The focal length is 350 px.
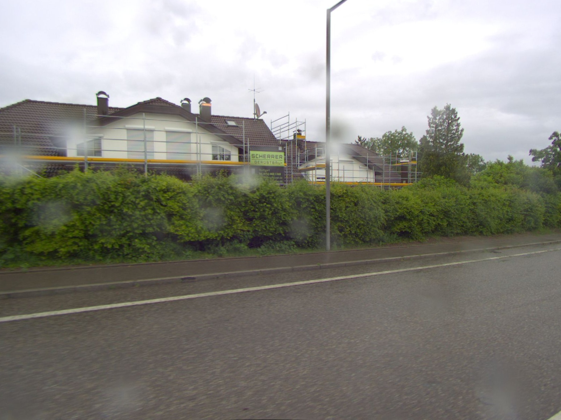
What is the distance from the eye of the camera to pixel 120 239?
28.6 ft

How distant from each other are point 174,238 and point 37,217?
13.4 feet

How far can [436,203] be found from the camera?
674 inches

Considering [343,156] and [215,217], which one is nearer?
[215,217]

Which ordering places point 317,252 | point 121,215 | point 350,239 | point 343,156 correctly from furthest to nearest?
1. point 343,156
2. point 350,239
3. point 317,252
4. point 121,215

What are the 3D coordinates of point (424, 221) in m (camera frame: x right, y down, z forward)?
(6.64, 0.52, 16.22)

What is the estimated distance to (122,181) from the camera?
8752mm

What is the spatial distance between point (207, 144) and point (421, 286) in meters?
14.9

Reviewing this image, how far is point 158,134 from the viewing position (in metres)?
18.5

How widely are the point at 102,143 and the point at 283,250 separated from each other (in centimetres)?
1182

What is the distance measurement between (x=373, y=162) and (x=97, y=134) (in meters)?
23.4

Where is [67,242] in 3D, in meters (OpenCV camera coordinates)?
(-5.08, 0.74, 8.05)

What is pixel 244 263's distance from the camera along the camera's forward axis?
36.2 feet

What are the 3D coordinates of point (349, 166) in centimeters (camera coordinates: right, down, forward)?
(555, -334, 2797)

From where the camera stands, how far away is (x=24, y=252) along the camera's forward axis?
774cm

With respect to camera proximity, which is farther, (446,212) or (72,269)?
(446,212)

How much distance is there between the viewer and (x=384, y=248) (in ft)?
43.7

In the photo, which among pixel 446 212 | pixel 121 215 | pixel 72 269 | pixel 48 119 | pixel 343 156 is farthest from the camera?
pixel 343 156

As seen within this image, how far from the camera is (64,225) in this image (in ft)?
26.2

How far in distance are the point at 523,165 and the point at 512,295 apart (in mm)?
26907

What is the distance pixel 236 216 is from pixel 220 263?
160cm

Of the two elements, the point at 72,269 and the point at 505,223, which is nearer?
the point at 72,269

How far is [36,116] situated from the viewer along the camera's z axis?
19.7 metres
